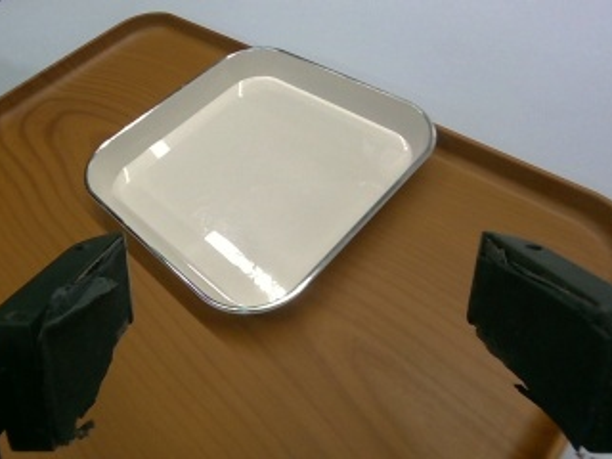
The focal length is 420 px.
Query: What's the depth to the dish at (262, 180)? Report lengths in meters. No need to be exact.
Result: About 0.23 m.
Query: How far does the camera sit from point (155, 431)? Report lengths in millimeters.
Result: Maybe 161 mm.
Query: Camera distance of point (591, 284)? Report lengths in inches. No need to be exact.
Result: Close to 3 in.
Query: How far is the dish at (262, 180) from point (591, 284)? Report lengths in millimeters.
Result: Roughly 174 mm.
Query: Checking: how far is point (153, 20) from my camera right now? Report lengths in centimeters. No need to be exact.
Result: Depth: 33 cm.
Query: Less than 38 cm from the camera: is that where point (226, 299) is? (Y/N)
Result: Y.
